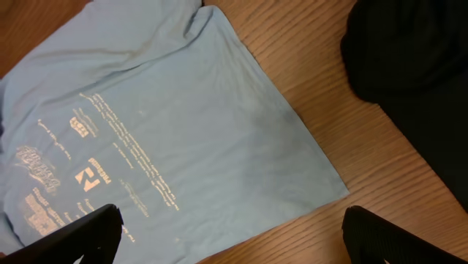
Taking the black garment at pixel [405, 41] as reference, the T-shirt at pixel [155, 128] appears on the left side in the photo.
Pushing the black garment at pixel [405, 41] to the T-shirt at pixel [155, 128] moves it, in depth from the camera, farther
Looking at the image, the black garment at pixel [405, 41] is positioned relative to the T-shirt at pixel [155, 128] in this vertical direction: up.
